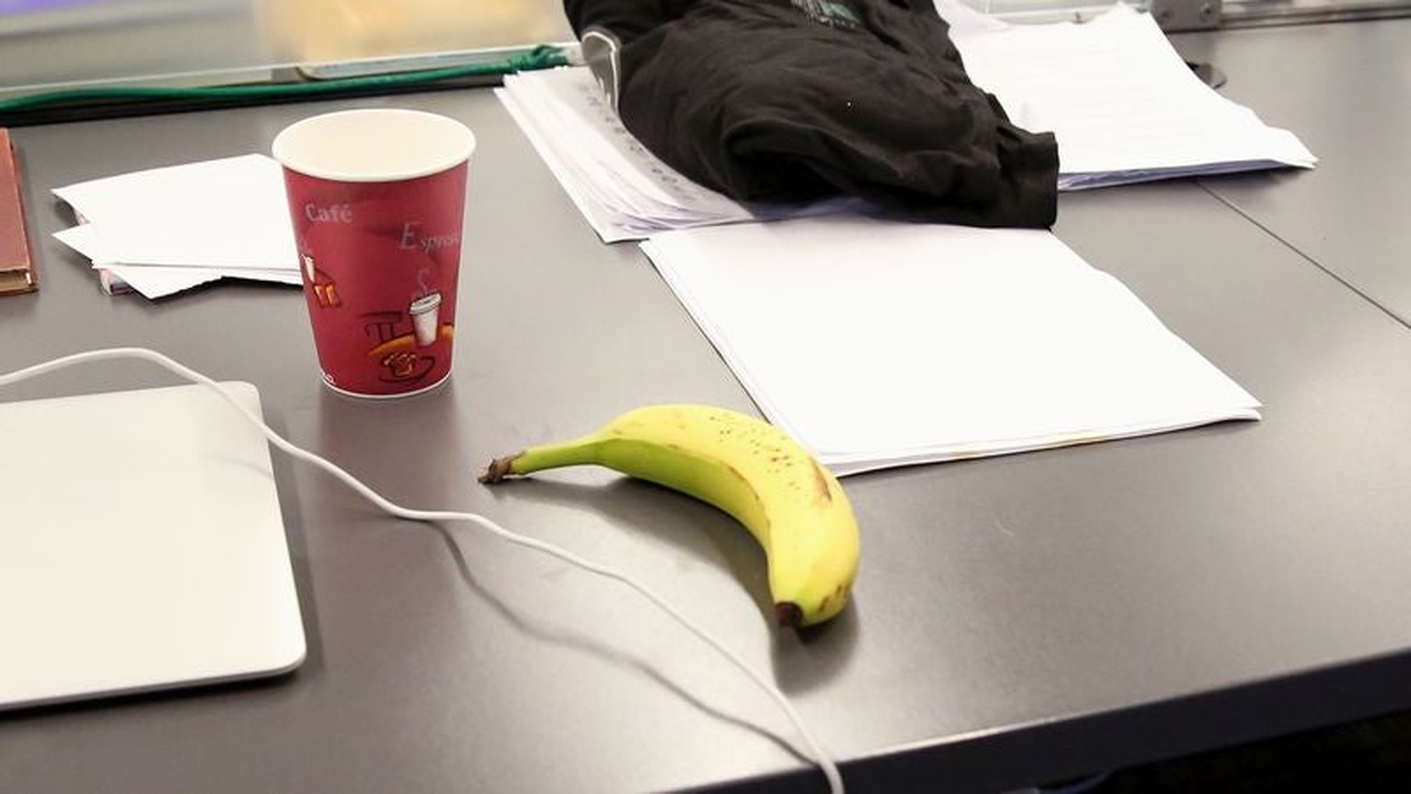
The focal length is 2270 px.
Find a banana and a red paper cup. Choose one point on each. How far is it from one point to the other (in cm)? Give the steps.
Banana: at (731, 486), depth: about 86.7 cm
Red paper cup: at (380, 244), depth: about 90.6 cm
Difference across the image: about 16.9 cm
Depth difference = 90.6 - 86.7 = 3.9 cm
Distance = sqrt(difference across the image^2 + depth difference^2) = sqrt(16.9^2 + 3.9^2) = 17.3 cm
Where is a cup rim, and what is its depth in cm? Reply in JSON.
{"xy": [346, 175], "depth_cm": 89.2}
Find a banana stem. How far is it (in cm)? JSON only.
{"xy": [542, 459], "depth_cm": 89.3}
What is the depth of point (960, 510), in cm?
89.2
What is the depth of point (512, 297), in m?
1.045
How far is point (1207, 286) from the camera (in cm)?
107.8
